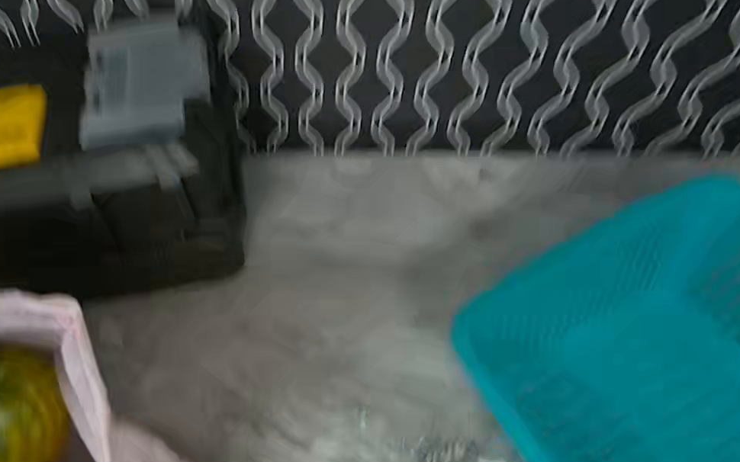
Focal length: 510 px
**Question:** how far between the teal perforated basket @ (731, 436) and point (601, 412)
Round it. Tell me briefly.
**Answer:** The distance separating the teal perforated basket @ (731, 436) and point (601, 412) is roughly 0.09 m.

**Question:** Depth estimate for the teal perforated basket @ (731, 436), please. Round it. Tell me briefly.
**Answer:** Looking through the camera, the teal perforated basket @ (731, 436) is about 0.46 m away.

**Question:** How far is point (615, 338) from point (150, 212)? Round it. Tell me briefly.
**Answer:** The estimated distance from point (150, 212) to point (615, 338) is 0.40 m.

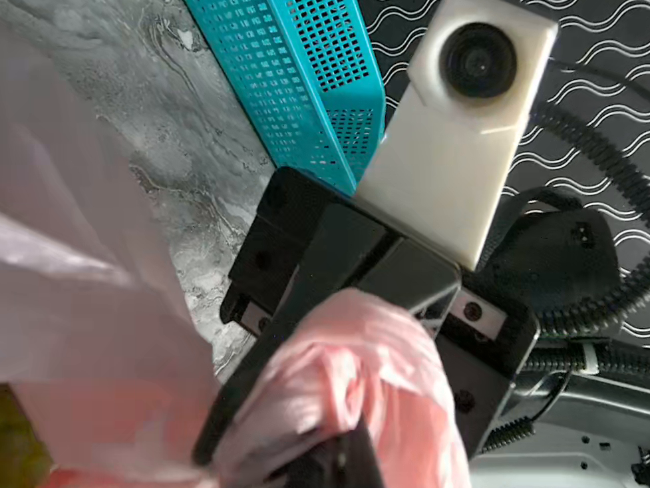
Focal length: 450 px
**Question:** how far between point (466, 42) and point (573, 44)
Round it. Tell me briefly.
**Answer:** The distance separating point (466, 42) and point (573, 44) is roughly 0.57 m.

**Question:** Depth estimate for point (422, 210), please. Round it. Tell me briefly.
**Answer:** Looking through the camera, point (422, 210) is about 0.15 m away.

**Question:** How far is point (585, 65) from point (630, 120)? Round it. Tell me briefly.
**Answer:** The estimated distance from point (630, 120) to point (585, 65) is 0.09 m.

